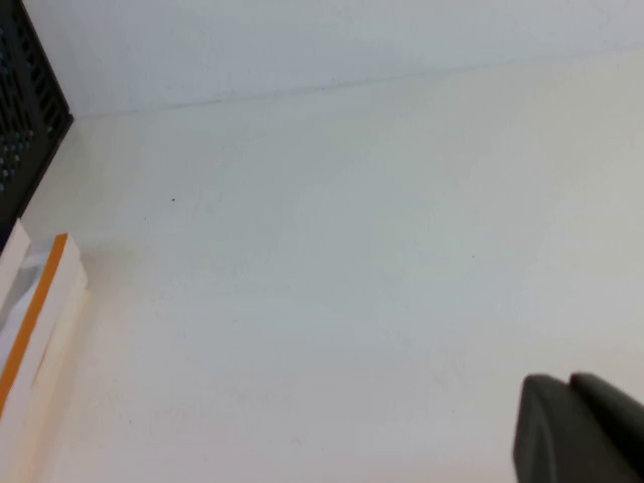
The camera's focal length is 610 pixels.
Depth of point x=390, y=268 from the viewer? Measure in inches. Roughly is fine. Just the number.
15

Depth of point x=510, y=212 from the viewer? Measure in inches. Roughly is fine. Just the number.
16

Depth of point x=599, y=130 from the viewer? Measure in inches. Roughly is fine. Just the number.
18

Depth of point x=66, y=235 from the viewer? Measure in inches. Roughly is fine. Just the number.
14

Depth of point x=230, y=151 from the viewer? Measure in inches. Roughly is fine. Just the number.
20

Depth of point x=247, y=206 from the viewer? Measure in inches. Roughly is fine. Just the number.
18

